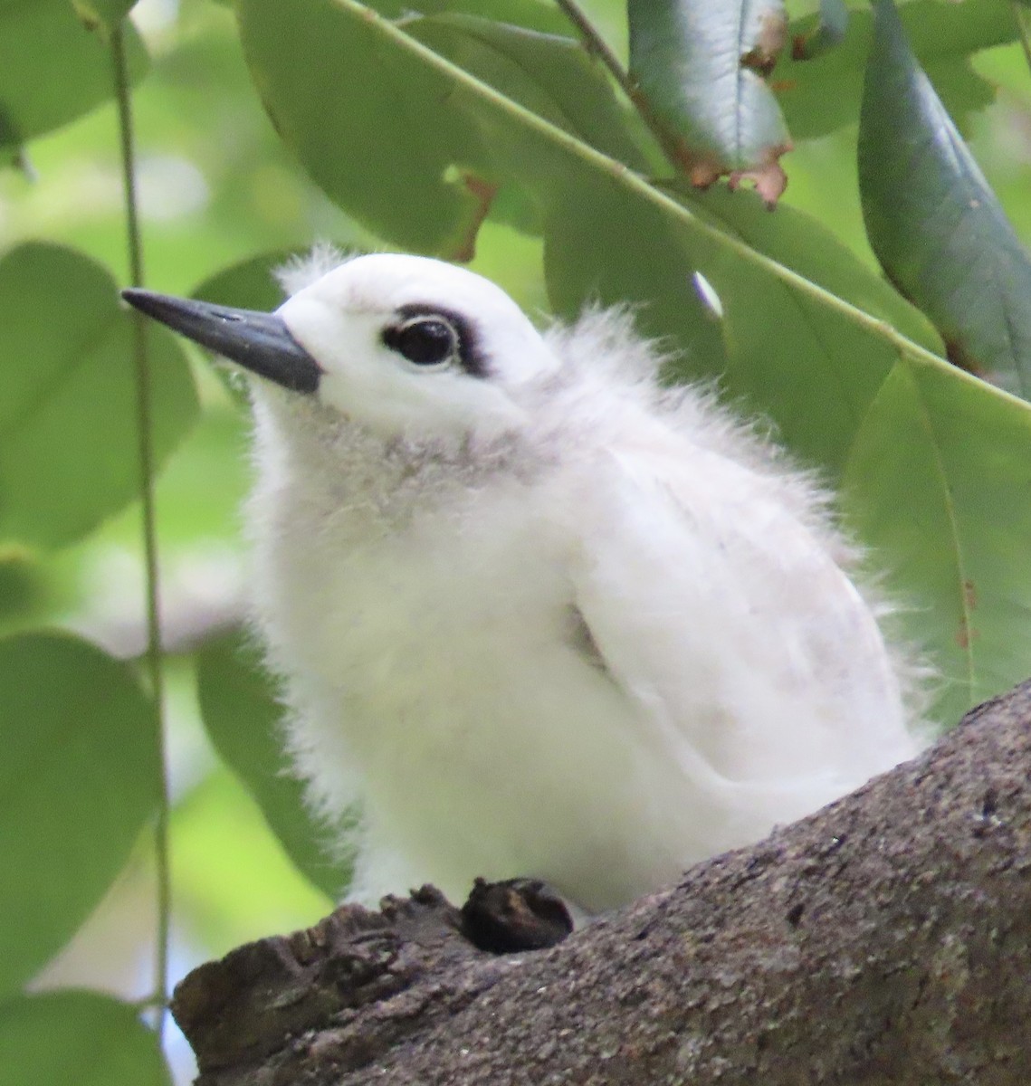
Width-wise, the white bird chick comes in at 9 cm.
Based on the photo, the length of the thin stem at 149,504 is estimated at 16 cm.
